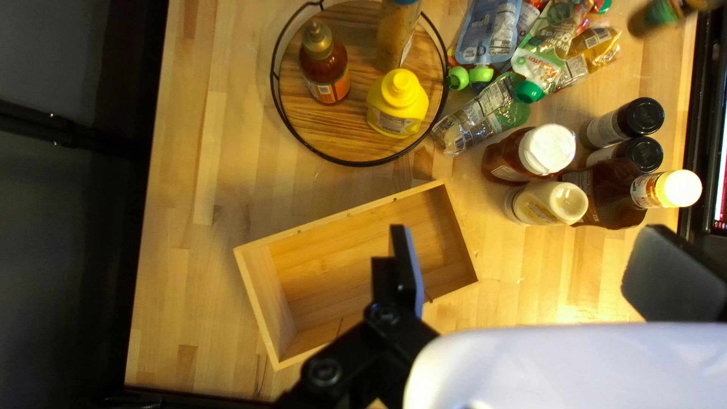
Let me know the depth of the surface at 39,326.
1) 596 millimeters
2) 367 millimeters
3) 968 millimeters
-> 1
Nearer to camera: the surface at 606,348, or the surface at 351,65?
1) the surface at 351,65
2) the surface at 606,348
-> 2
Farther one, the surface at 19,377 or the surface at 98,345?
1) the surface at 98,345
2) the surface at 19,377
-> 1
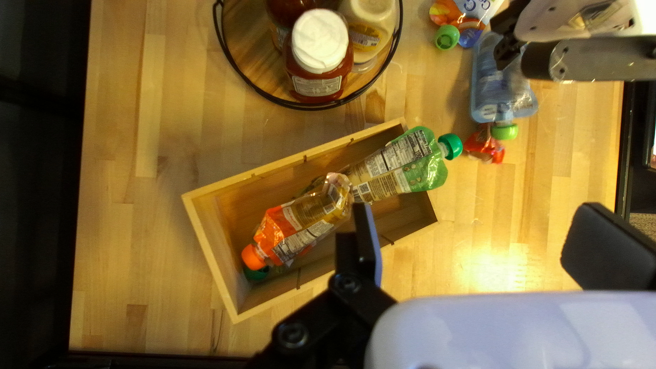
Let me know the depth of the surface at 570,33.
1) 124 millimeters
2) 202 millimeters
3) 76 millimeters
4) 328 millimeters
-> 4
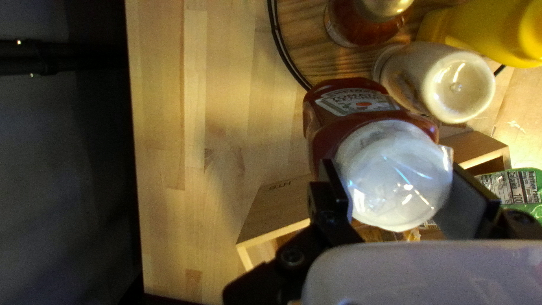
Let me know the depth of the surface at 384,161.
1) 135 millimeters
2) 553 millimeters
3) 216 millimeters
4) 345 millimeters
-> 1
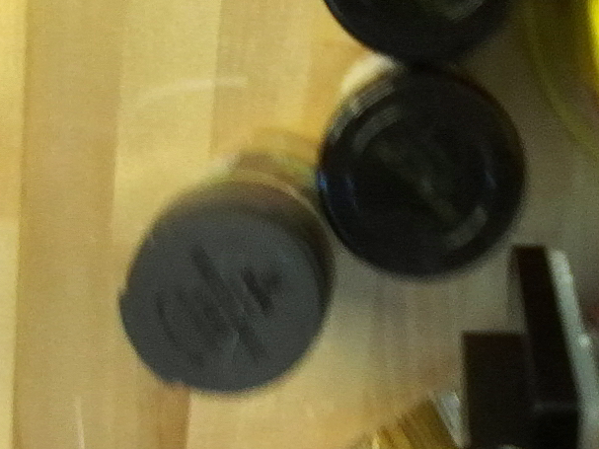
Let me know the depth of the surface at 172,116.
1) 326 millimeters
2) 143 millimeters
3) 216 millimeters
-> 1
